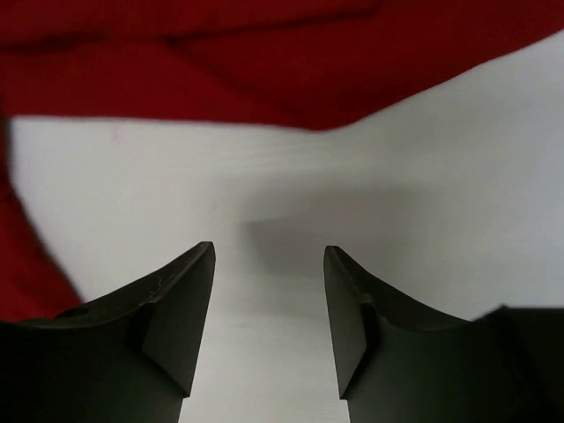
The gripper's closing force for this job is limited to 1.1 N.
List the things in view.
In view are red fabric, a white surface and two black gripper fingers.
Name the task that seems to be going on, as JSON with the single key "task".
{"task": "handling or folding red fabric"}
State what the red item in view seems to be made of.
It seems to be made of soft fabric.
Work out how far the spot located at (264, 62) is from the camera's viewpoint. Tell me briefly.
Roughly 139 mm from the viewpoint.
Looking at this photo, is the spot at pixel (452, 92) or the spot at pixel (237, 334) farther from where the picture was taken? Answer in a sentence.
The spot at pixel (237, 334) is more distant.
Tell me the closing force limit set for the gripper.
The closing force limit is 1.1 N.
